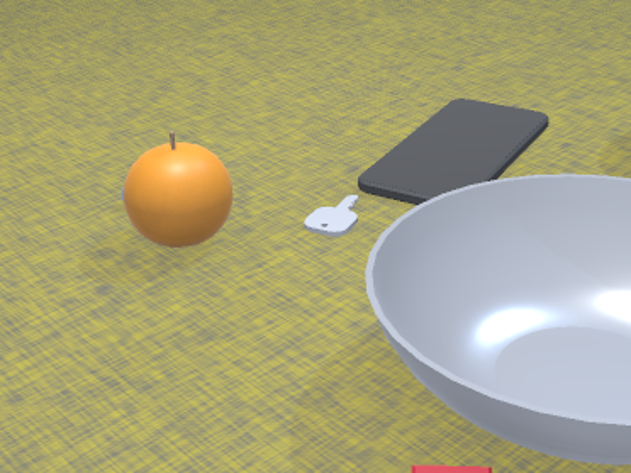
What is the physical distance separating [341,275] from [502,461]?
0.518 feet

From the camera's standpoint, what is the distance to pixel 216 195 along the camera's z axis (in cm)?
55.9

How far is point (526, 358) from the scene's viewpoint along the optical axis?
0.48 m

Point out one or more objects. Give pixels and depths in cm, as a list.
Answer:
- bowl (608, 316): 50.1 cm
- key (333, 219): 59.9 cm

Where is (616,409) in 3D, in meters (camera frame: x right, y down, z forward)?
(0.126, 0.072, 0.444)

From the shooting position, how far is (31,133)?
733 millimetres

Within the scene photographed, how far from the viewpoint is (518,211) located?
0.52 m

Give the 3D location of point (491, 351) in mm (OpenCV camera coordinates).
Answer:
(80, 52, 481)

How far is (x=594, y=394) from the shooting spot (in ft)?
1.49

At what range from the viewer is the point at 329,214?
0.60m

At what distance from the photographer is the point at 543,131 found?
2.293 ft

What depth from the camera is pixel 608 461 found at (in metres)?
0.39
